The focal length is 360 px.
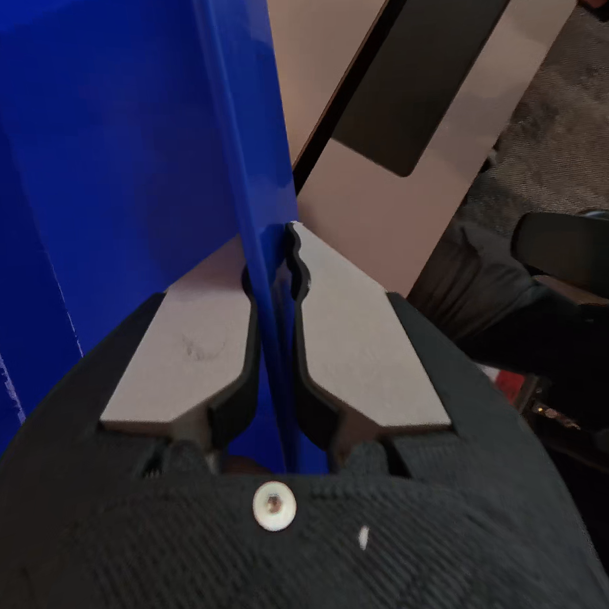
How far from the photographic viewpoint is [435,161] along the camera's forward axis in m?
0.380

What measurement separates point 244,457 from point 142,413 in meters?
0.182

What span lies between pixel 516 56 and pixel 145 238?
0.427m

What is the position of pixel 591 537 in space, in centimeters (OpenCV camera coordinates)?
(25.8, 20.6, 38.0)

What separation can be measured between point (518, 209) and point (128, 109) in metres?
1.259

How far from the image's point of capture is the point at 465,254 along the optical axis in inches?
22.42

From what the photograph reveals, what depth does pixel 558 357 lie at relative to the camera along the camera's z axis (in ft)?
1.544

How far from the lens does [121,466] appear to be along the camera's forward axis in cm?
6.0

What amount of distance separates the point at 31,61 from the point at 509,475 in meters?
0.276

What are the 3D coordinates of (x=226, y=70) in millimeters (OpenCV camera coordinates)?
(-19, -57, 77)

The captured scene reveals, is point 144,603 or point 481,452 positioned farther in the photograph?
point 481,452

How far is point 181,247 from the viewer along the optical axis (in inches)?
8.03

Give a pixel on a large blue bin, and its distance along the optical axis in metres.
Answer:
[60, 63], 0.173 metres

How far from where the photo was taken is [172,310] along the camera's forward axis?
3.46 inches

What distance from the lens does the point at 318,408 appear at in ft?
0.245

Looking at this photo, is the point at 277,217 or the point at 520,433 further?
the point at 277,217

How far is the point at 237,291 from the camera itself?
9.5 centimetres
